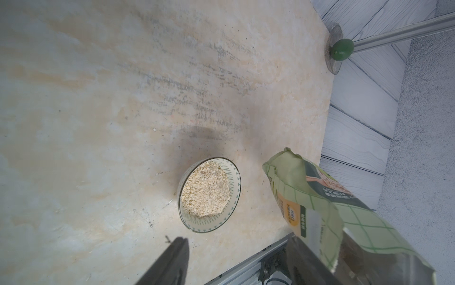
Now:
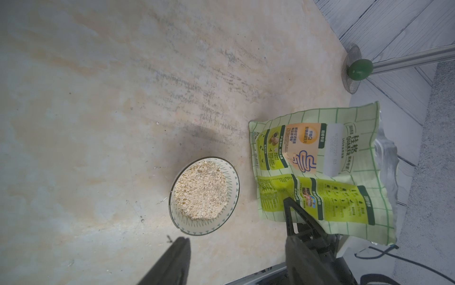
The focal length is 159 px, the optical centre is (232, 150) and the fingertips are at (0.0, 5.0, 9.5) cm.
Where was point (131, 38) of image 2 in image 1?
[115, 42]
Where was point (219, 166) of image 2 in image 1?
[220, 164]
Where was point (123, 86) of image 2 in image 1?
[114, 95]
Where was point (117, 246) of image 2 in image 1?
[130, 253]
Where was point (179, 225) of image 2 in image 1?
[189, 225]
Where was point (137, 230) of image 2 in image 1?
[148, 235]
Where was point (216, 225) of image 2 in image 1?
[222, 219]
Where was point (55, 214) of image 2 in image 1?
[65, 235]
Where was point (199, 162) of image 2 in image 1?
[202, 164]
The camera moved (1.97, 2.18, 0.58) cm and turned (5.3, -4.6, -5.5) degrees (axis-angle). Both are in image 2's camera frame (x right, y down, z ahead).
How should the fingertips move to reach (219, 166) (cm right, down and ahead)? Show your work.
Same point in image 1: (220, 164)
Lens distortion: small
Without the rotation = (220, 164) rotated by (-5.3, 4.6, 5.5) degrees = (231, 178)
Parallax in x = 231 - 219 = 12 px
Pixels from centre = 231 - 232 = -1 px
Depth = (focal length × move right - pixels from centre × move ahead) / parallax = (159 × 1.97 - (-1) × 0.58) / 12 = (313.23 - (-0.58)) / 12 = 313.81 / 12 = 26.2 cm
Right of the camera ≈ -2.1 cm
Down from the camera ≈ 2.4 cm
From the fingertips = (right, down, depth) - fingertips = (-2.1, 2.4, 26.2) - (0.0, 5.0, 9.5) = (-2.1, -2.6, 16.7) cm
Is that point where the fingertips would close? no
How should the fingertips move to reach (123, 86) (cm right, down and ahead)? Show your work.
Same point in image 1: (114, 95)
Lens distortion: small
Without the rotation = (114, 95) rotated by (-5.3, 4.6, 5.5) degrees = (140, 104)
Parallax in y = 104 - 86 = 18 px
Pixels from centre = 104 - 150 = -46 px
Depth = (focal length × move down - pixels from centre × move ahead) / parallax = (159 × 2.18 - (-46) × 0.58) / 18 = (346.62 - (-26.68)) / 18 = 373.3 / 18 = 20.7 cm
Right of the camera ≈ -14.2 cm
Down from the camera ≈ -7.9 cm
From the fingertips = (right, down, depth) - fingertips = (-14.2, -7.9, 20.7) - (0.0, 5.0, 9.5) = (-14.2, -12.9, 11.2) cm
Is that point where the fingertips would close? no
